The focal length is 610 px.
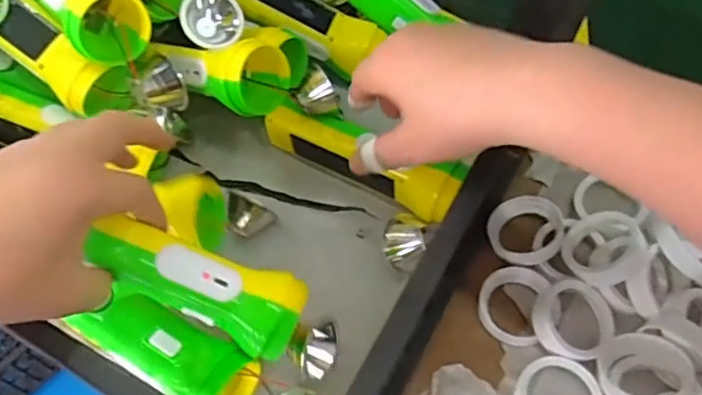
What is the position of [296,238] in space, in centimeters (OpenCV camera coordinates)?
(-4.1, 3.1, 45.2)

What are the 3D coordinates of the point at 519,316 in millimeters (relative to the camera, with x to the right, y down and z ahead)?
(118, 83, 426)

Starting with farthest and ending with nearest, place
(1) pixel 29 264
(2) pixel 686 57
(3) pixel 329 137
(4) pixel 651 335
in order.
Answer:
(2) pixel 686 57 > (3) pixel 329 137 > (4) pixel 651 335 > (1) pixel 29 264

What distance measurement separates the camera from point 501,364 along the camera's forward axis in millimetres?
408

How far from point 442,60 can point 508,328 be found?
21.4 cm

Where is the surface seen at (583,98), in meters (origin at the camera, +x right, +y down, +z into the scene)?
(0.099, -0.042, 0.257)

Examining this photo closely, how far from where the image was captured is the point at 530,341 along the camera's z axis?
40.9cm

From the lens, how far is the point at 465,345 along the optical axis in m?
0.417

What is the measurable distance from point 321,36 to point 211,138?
0.118m

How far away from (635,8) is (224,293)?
68.4 centimetres

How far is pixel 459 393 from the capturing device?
0.394 meters

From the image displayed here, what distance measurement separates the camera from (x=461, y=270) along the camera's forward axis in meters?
0.436

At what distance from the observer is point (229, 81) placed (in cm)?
38.7

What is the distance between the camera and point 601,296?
0.414m

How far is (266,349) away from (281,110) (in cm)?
17.9

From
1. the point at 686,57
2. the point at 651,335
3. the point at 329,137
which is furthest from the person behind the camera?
the point at 686,57

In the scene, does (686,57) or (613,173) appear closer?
(613,173)

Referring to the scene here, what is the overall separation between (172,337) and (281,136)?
0.171 meters

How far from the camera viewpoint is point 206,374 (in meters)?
0.354

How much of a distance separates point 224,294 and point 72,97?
7.04 inches

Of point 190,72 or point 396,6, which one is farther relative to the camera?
point 396,6

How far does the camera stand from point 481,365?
409mm
